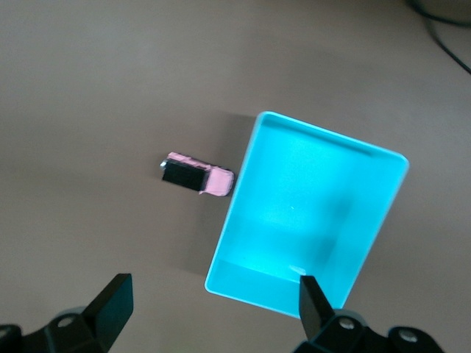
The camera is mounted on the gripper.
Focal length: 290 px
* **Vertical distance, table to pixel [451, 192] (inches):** 0.0
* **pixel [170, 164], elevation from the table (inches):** 1.9
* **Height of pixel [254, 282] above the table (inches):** 1.8
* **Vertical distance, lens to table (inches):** 21.5
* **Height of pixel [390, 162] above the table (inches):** 3.5
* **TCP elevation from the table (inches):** 15.6
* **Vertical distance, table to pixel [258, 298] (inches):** 3.7
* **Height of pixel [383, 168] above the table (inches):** 3.0
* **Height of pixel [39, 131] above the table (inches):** 0.0
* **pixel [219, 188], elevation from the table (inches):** 1.3
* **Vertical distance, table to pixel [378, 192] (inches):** 3.4
